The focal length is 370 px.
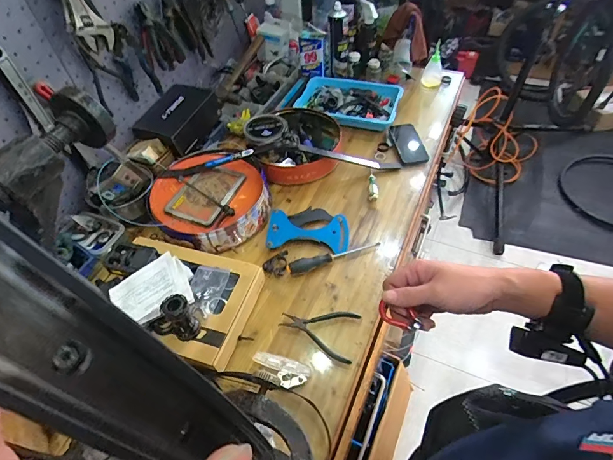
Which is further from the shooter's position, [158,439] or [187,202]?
[187,202]

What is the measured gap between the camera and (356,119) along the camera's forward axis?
114.7cm

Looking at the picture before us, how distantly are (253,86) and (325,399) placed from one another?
0.984m

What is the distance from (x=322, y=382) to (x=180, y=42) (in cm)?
95.1

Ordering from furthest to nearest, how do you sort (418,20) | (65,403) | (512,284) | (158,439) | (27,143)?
(418,20) > (512,284) > (27,143) > (158,439) > (65,403)

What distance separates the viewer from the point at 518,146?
2.300 metres

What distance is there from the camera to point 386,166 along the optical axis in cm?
105.0

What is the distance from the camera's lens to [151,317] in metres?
0.674

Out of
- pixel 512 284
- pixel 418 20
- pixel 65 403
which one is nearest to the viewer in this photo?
pixel 65 403

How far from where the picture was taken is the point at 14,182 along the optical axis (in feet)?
0.959

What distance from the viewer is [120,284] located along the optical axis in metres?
0.730

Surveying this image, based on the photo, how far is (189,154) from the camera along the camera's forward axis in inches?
39.68

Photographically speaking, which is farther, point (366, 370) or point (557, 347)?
point (366, 370)

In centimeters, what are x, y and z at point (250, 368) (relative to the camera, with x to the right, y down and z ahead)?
(-10.7, 26.5, 70.2)

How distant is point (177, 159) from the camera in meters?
1.008

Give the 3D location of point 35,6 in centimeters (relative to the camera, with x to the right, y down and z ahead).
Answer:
(-52.8, -43.6, 71.9)

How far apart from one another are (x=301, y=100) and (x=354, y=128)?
0.226 metres

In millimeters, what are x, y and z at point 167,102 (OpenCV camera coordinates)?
(-390, -358, 1034)

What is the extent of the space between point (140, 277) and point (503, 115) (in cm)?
231.0

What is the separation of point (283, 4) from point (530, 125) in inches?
71.00

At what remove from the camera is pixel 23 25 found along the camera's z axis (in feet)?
2.325

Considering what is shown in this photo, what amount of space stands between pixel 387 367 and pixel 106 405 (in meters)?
0.919

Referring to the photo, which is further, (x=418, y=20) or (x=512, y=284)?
(x=418, y=20)
